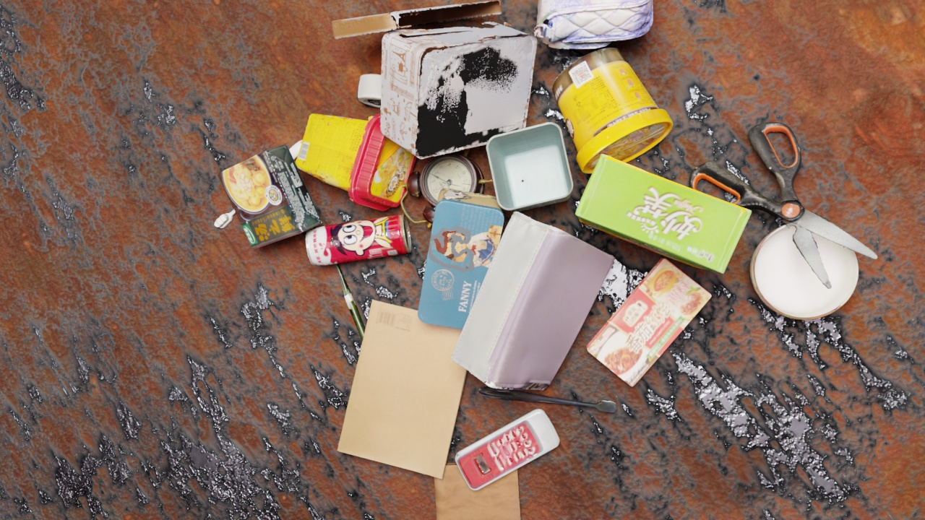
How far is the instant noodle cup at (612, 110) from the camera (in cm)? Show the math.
Endpoints: (577, 59), (636, 158)
Physical size ≈ 14.0 cm
Apparent size = √((636 - 577)² + (158 - 59)²) = 115 px
Focal length ≈ 660 px
Distance from the camera = focal length × physical size / apparent size = 660 × 14.0 / 115 = 80.3 cm
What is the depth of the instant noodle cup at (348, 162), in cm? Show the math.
Endpoints: (303, 137), (410, 173)
Physical size ≈ 14.9 cm
Apparent size = √((410 - 303)² + (173 - 137)²) = 113 px
Distance from the camera = focal length × physical size / apparent size = 660 × 14.9 / 113 = 87.0 cm
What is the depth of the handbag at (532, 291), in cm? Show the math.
Endpoints: (565, 232), (489, 387)
Physical size ≈ 21.1 cm
Apparent size = √((565 - 489)² + (387 - 232)²) = 173 px
Distance from the camera = focal length × physical size / apparent size = 660 × 21.1 / 173 = 80.5 cm
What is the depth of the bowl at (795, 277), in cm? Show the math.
Endpoints: (749, 271), (859, 271)
Physical size ≈ 13.0 cm
Apparent size = 859 - 749 = 110 px
Distance from the camera = focal length × physical size / apparent size = 660 × 13.0 / 110 = 78.0 cm
